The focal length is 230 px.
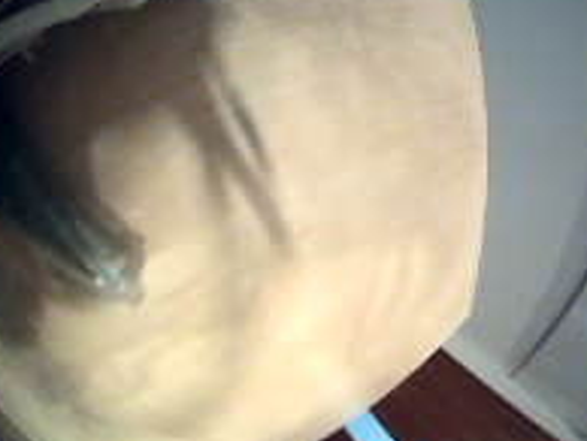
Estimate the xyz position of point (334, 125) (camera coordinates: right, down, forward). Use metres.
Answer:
(0.013, -0.032, 0.071)

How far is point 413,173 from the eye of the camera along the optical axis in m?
0.091

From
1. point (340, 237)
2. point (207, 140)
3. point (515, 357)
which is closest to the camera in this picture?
point (207, 140)

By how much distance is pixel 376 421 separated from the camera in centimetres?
97.4

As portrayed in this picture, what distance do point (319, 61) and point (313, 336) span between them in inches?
4.54

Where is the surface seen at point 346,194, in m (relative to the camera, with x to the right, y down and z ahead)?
(0.020, -0.010, 0.083)

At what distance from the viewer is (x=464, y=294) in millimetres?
172

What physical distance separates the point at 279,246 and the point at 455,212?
0.110 m

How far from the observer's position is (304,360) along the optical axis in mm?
109

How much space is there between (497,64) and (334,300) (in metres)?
0.625

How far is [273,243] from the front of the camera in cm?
8.0

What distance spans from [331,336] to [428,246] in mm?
75

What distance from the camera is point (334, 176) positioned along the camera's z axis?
3.09 inches

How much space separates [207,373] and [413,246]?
0.392ft

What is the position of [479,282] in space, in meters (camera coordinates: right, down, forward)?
(0.764, 0.264, 0.722)

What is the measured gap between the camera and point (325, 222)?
0.084m

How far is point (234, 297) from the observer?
81 millimetres

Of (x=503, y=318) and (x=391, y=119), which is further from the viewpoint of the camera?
(x=503, y=318)

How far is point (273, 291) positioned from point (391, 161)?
0.231 feet

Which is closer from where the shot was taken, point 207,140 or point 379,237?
point 207,140

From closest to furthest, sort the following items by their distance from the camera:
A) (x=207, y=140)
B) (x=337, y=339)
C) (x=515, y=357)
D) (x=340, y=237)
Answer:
(x=207, y=140) → (x=340, y=237) → (x=337, y=339) → (x=515, y=357)

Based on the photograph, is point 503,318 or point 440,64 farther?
point 503,318

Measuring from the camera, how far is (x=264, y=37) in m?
0.055
